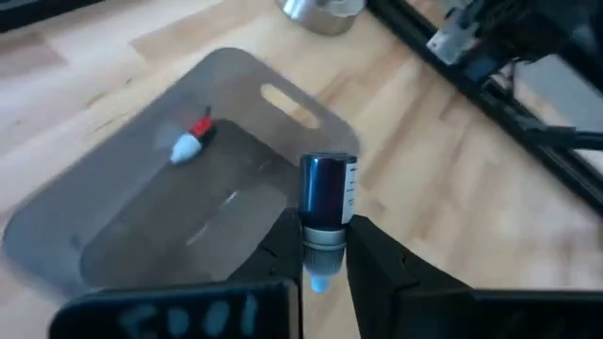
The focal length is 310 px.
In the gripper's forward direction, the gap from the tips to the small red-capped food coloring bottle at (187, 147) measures 5.7 in.
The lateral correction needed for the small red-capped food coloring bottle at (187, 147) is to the left.
